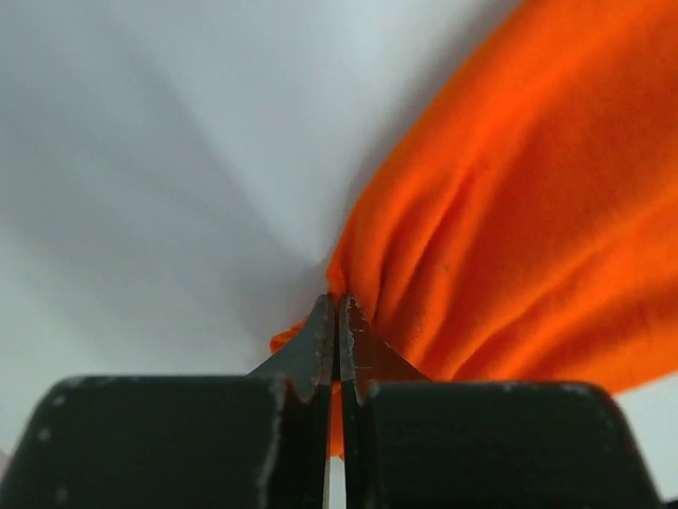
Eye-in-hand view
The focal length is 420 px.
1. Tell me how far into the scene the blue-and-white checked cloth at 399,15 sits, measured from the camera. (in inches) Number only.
not found
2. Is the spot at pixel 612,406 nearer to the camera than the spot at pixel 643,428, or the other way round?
spot at pixel 612,406
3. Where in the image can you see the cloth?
509,233
